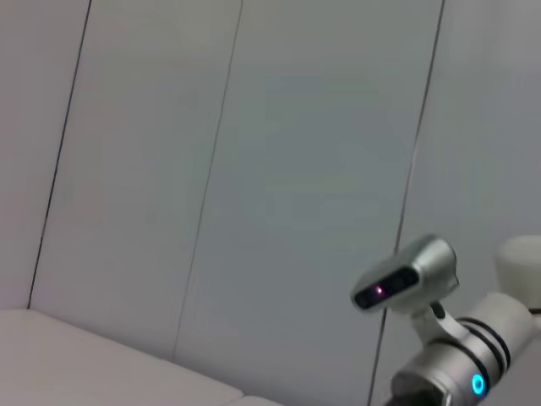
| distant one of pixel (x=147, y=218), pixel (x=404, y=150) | pixel (x=147, y=218) |
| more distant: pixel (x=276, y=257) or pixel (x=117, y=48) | pixel (x=117, y=48) |
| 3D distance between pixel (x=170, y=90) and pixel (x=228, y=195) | 269 mm |
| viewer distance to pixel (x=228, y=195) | 1007 mm |
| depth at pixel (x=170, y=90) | 1088 mm |
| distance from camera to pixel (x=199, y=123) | 1051 mm |
